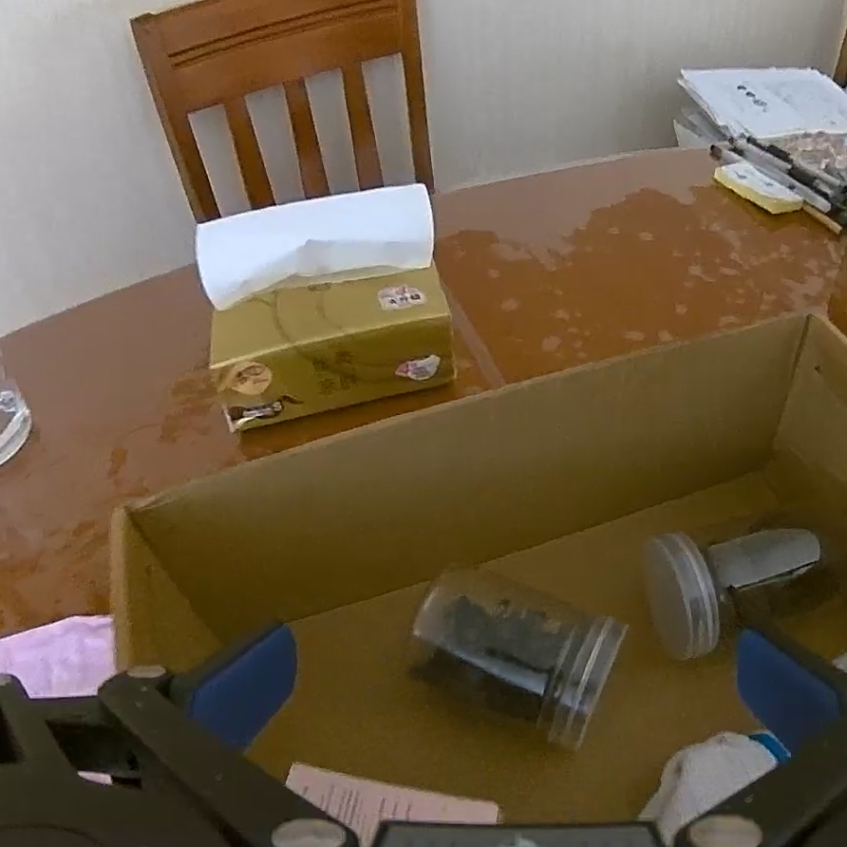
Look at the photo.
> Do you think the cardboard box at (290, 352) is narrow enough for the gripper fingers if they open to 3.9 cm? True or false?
false
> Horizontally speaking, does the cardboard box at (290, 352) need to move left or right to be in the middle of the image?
right
